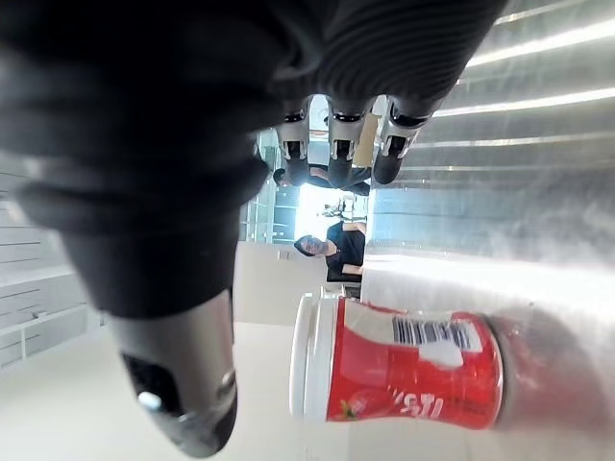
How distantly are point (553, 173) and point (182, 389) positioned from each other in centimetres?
20.1

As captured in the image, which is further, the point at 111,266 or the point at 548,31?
the point at 548,31

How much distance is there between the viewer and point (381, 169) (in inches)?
7.25

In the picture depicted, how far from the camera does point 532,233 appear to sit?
0.17 meters

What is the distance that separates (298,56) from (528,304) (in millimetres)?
186

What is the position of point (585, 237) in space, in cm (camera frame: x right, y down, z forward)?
(13.4, -0.2, 13.6)

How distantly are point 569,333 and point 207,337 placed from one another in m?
0.17

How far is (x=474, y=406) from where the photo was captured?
0.16 metres

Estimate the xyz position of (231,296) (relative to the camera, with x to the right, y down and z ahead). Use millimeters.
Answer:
(-18, 14, 76)

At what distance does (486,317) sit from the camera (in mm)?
192

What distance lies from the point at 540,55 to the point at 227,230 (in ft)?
0.71

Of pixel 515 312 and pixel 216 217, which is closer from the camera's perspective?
pixel 216 217

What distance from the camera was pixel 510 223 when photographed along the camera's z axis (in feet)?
0.61

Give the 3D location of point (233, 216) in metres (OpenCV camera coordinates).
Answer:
(-0.014, -0.005, 0.063)

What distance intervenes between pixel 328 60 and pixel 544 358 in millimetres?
183

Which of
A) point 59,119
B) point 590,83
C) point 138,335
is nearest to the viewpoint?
point 59,119

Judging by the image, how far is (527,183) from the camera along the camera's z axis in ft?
0.58

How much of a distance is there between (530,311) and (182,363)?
0.19 metres

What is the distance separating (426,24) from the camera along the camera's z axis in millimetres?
69

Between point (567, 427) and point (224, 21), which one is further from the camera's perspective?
point (567, 427)

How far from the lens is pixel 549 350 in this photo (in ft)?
0.50

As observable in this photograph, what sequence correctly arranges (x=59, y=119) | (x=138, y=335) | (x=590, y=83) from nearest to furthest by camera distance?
(x=59, y=119)
(x=138, y=335)
(x=590, y=83)

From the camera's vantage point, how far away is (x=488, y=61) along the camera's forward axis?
218 mm
